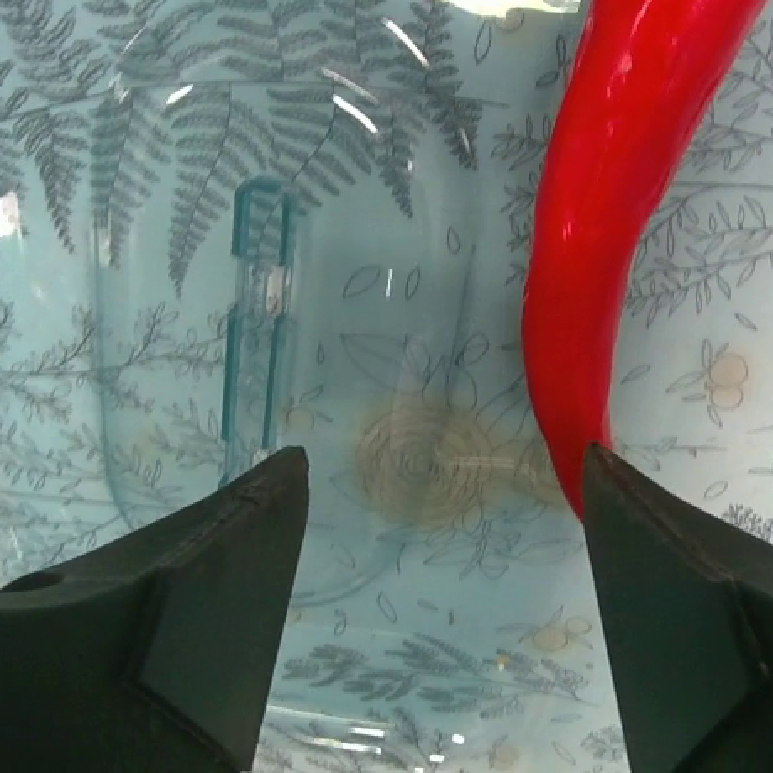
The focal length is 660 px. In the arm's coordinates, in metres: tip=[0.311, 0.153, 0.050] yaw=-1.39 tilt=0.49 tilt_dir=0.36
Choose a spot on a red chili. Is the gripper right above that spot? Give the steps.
Red chili: at (667, 29)
Going straight down, the gripper lands at: (457, 395)
Error right in the picture ≈ 0.039 m
Error up in the picture ≈ 0.086 m
Picture right, in the arm's axes = (cos(yaw), sin(yaw)) = (cos(-1.39), sin(-1.39)) = (0.180, -0.984)
Picture up, in the arm's axes = (-sin(yaw), cos(yaw)) = (0.984, 0.180)
Move = error right * picture right + error up * picture up = 0.039 * (0.180, -0.984) + 0.086 * (0.984, 0.180) = (0.092, -0.023) m
Goal = tip + move = (0.311, 0.153) + (0.092, -0.023) = (0.403, 0.130) m
Distance to move = sqrt(0.092^2 + (-0.023)^2) = 0.095 m
Lined up (within 0.02 m)? 0.095 >= 0.02, so no
